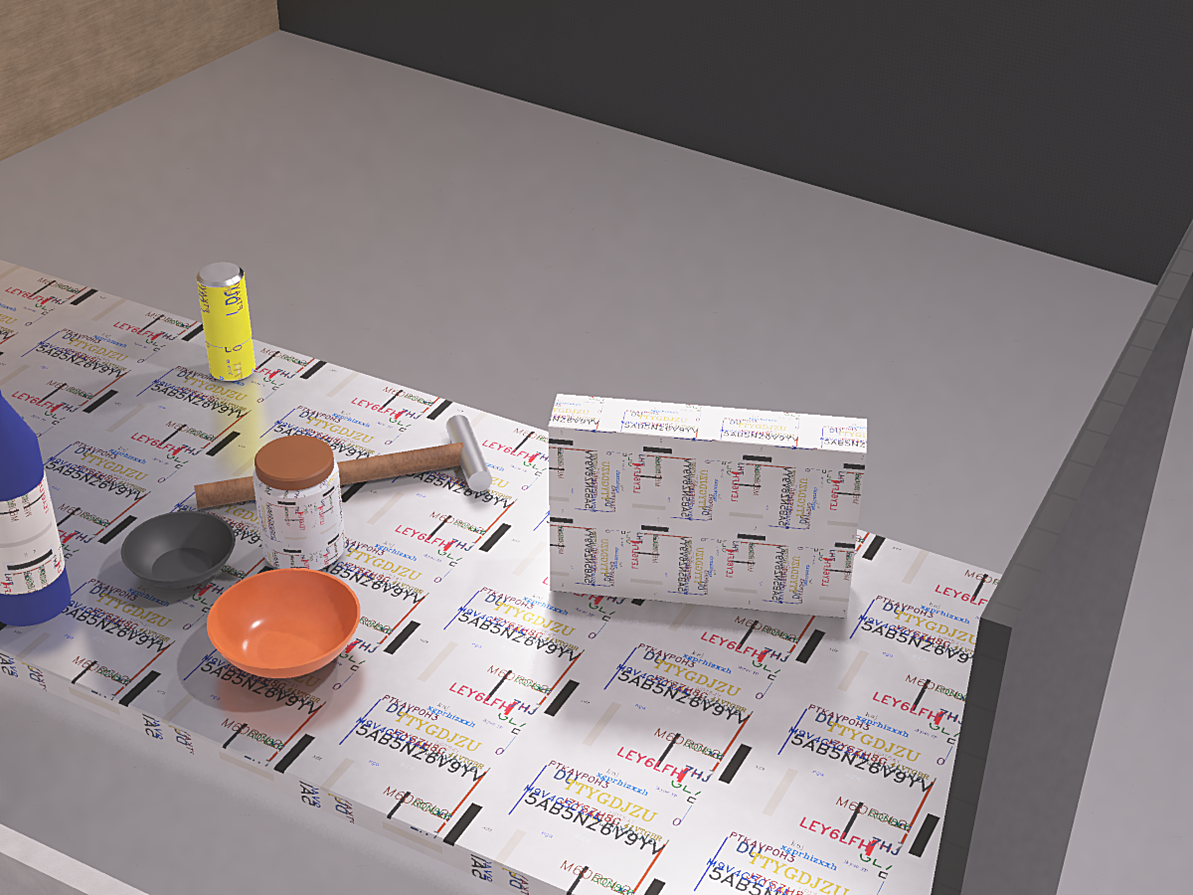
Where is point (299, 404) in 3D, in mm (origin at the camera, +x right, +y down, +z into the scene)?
(-339, -49, 1995)

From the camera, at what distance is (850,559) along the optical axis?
165.6 cm

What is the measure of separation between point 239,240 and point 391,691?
2.815m

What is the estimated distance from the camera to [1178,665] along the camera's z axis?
3030 mm

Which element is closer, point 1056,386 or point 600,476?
point 600,476

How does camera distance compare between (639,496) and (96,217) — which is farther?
(96,217)

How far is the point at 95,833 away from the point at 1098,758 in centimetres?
160.3

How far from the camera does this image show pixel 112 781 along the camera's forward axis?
2.791 m

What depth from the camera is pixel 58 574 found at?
1678 millimetres

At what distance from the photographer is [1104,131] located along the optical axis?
3.987 m

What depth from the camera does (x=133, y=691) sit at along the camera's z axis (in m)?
1.609

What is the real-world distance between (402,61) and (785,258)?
152.5 centimetres

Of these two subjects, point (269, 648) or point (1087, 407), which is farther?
point (1087, 407)

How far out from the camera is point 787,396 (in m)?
3.706

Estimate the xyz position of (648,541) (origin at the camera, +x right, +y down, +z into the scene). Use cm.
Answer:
(5.0, 9.0, 167.7)

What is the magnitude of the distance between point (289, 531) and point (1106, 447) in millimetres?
828

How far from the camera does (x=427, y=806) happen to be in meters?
1.496
